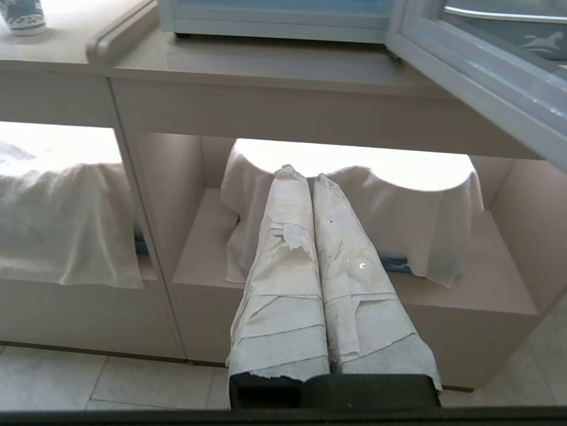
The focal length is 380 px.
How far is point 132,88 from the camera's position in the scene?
1.817ft

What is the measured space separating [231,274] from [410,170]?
1.483ft

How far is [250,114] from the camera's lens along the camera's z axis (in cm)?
56.5

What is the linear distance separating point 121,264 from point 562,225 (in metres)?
0.946

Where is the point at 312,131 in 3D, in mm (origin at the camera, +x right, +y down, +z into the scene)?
(42, -123, 577)

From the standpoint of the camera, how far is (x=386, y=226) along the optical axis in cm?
81.4

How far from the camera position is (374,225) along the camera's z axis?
0.814 m

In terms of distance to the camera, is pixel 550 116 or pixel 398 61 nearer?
pixel 550 116

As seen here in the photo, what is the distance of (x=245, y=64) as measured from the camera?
547 millimetres

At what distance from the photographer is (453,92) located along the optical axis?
17.23 inches

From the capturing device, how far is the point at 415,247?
807 mm

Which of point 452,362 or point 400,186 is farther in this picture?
point 452,362

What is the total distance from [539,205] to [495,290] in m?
0.216

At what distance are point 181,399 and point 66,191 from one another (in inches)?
25.63

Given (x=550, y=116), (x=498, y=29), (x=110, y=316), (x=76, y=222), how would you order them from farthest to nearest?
(x=110, y=316) → (x=76, y=222) → (x=498, y=29) → (x=550, y=116)

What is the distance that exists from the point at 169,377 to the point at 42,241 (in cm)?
53.2

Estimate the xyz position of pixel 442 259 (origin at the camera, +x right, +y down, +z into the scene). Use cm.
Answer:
(34.5, 10.1, 83.9)

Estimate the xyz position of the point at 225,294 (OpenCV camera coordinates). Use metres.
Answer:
(-0.136, 0.189, 0.889)

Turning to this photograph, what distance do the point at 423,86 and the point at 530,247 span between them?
599mm

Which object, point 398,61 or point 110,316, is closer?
point 398,61

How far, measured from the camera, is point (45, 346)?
3.778 ft

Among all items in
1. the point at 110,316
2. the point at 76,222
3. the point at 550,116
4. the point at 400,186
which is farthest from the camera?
the point at 110,316

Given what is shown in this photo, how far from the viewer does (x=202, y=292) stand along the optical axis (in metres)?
0.893
